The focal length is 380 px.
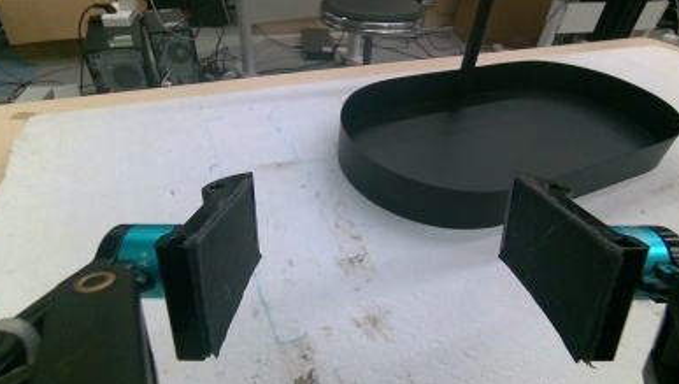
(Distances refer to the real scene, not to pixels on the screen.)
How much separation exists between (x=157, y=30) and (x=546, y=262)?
1.651 meters

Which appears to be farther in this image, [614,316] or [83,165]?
[83,165]

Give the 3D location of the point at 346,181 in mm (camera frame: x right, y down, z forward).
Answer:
(5, -7, 263)

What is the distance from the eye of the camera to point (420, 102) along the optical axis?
1.137ft

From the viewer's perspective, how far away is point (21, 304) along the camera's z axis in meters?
0.181

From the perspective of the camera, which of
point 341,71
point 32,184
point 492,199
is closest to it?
point 492,199

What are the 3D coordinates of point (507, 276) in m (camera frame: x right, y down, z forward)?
(0.092, 0.046, 0.205)

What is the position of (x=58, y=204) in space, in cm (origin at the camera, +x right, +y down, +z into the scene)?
(-17.1, 0.8, 23.4)

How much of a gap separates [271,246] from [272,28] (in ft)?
7.970

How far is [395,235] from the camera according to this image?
0.225 meters

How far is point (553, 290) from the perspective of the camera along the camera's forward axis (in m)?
0.086

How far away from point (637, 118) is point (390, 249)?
29.1cm

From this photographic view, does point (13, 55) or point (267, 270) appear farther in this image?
point (13, 55)

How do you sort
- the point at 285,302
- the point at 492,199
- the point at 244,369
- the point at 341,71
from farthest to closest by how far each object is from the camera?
the point at 341,71 → the point at 492,199 → the point at 285,302 → the point at 244,369

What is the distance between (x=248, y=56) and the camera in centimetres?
175.5

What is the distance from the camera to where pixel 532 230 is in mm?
96

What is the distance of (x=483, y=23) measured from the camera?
31.5 centimetres

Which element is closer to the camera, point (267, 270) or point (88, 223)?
point (267, 270)

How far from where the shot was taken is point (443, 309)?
187 mm

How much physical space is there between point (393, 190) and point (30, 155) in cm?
25.6

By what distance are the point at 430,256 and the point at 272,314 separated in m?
0.092

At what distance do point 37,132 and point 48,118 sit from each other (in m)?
0.021

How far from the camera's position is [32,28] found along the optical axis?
193.3cm
